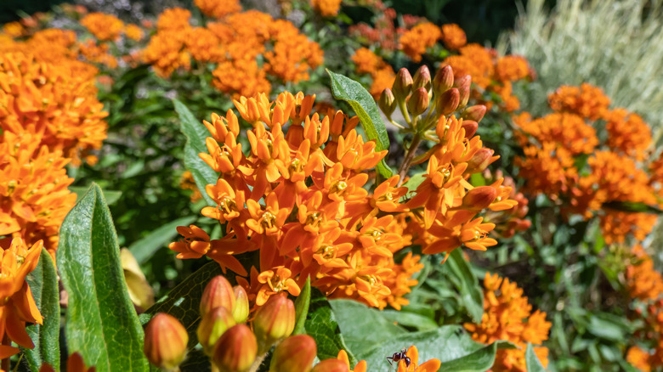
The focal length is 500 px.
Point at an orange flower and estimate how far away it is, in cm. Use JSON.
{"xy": [580, 101], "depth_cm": 31.9}
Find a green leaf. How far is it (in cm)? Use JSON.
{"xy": [363, 114], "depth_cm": 10.3}
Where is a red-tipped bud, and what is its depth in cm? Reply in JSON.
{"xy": [274, 321], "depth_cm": 7.8}
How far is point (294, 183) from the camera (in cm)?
9.7
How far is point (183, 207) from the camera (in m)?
0.263
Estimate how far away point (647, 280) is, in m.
0.301
